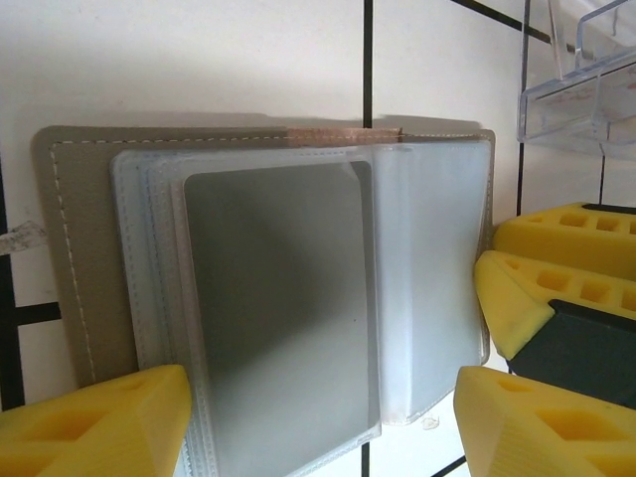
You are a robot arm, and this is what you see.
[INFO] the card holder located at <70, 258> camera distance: 8.5 cm
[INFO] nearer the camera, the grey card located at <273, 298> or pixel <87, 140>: pixel <87, 140>
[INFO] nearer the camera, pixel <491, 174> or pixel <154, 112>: pixel <154, 112>
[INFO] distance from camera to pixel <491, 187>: 17.3 cm
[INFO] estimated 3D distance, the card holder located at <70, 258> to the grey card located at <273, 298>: 4.9 cm
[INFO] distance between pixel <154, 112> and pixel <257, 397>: 7.7 cm
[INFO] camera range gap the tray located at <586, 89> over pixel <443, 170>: 3.4 cm
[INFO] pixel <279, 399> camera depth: 10.9 cm
